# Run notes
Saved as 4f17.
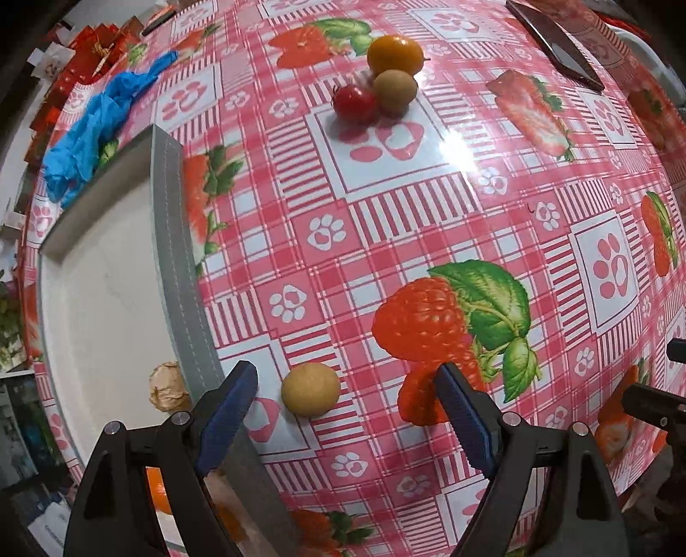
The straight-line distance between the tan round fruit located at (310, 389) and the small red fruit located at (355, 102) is 14.4 centimeters.
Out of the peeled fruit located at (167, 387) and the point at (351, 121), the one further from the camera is the point at (351, 121).
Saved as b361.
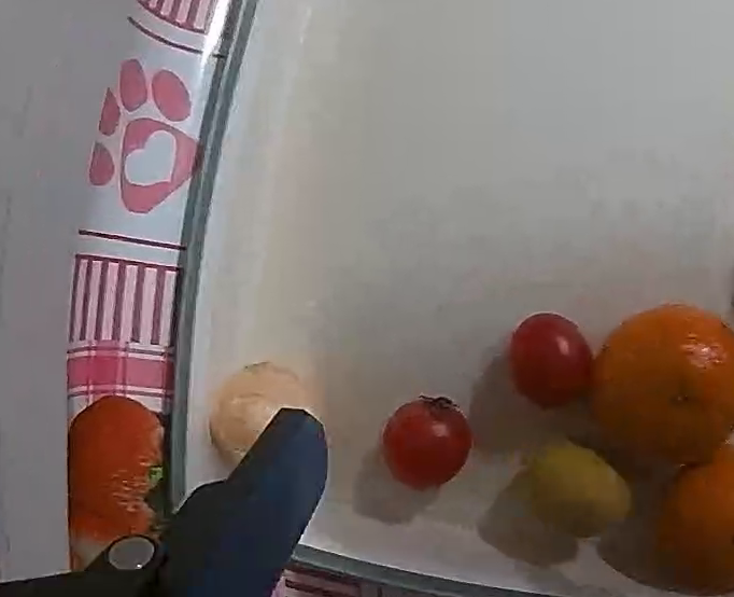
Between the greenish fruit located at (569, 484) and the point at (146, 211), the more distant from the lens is the point at (146, 211).
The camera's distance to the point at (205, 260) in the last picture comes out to 17.6 centimeters.
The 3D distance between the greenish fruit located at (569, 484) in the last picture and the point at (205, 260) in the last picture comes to 11.0 centimeters.
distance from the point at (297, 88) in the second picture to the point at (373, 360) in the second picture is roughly 8.6 centimeters
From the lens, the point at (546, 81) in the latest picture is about 17.7 centimeters away.
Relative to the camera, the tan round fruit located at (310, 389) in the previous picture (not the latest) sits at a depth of 10.8 centimeters.
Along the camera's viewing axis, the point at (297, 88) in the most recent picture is 20.0 centimeters out.
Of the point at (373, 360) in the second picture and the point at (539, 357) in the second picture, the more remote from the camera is the point at (373, 360) in the second picture.
